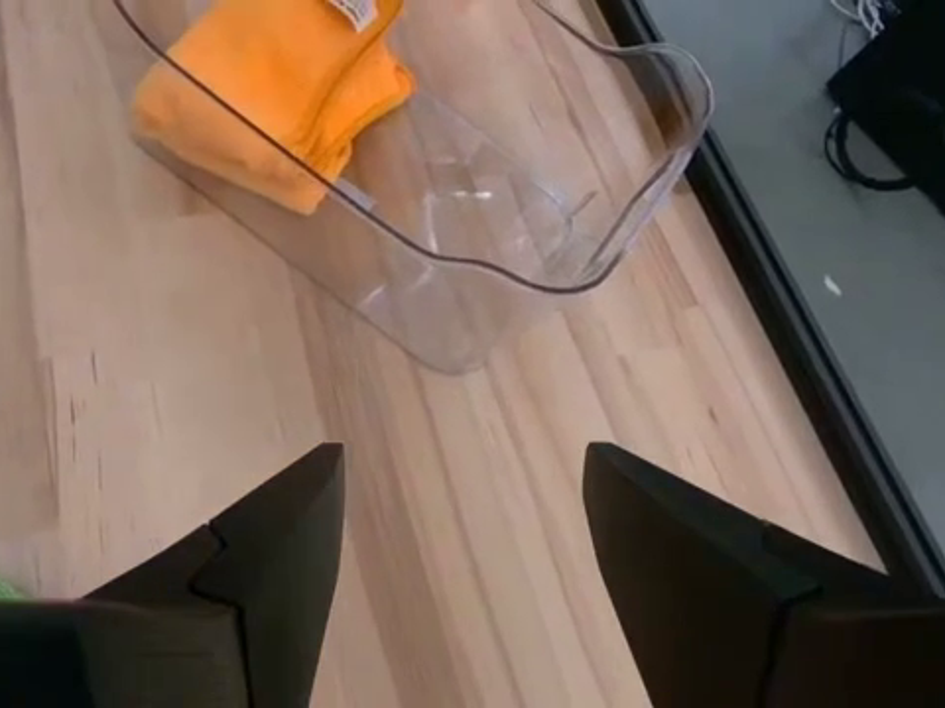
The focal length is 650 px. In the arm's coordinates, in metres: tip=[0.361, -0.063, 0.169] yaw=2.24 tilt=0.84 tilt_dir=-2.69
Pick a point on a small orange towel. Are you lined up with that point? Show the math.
Small orange towel: at (272, 89)
Where the gripper would land if lowered vertically: (334, 588)
Gap right in the image ≈ -0.051 m
Gap up in the image ≈ 0.221 m
Image right, in the arm's axes = (cos(yaw), sin(yaw)) = (cos(2.24), sin(2.24)) = (-0.620, 0.784)
Image up, in the arm's axes = (-sin(yaw), cos(yaw)) = (-0.784, -0.620)
Move = gap right × image right + gap up × image up = -0.051 × (-0.620, 0.784) + 0.221 × (-0.784, -0.620) = (-0.142, -0.177) m
New position = tip + move = (0.361, -0.063) + (-0.142, -0.177) = (0.219, -0.240) m
Distance to move = √((-0.142)² + (-0.177)²) = 0.227 m
Lined up (within 0.02 m)? 0.227 ≥ 0.02, so no
